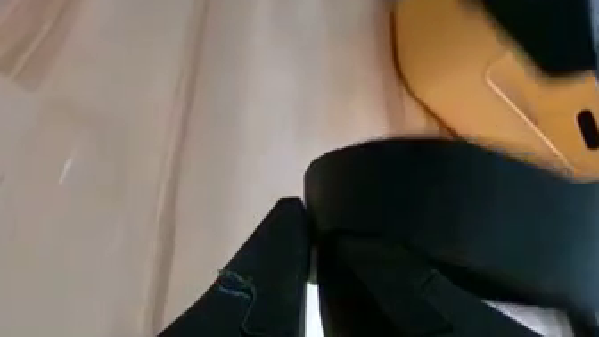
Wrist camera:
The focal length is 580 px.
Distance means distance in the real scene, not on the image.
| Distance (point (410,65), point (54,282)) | 0.301m |
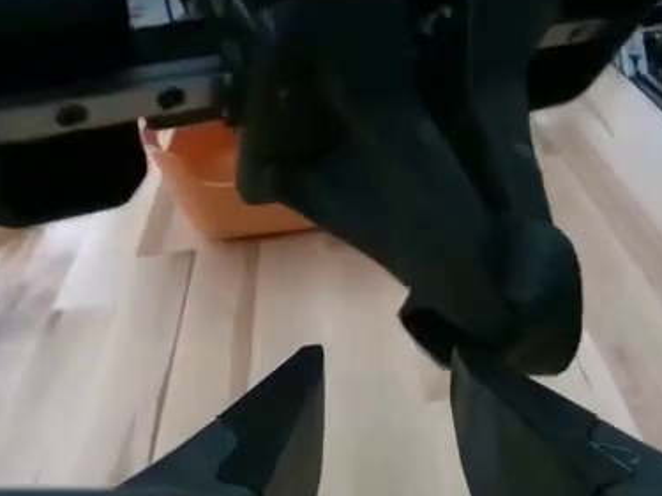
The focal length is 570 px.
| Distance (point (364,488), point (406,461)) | 0.022m |
